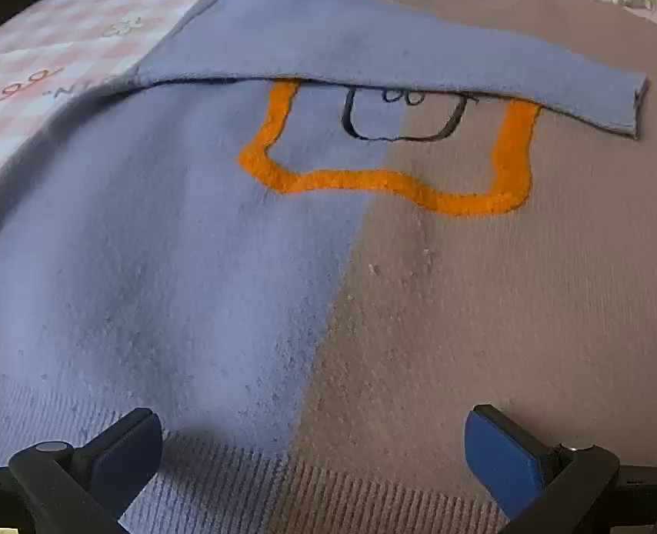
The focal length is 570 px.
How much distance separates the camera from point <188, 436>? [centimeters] Its depth is about 16.3 centimeters.
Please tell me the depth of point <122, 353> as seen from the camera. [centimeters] About 18.8 centimeters from the camera.
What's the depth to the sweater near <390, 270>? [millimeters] Maybe 201 millimeters.
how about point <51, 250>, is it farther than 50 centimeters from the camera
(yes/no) No
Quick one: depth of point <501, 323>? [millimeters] 181 millimeters from the camera.
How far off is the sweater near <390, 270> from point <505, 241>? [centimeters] The distance is about 4.6 centimeters.
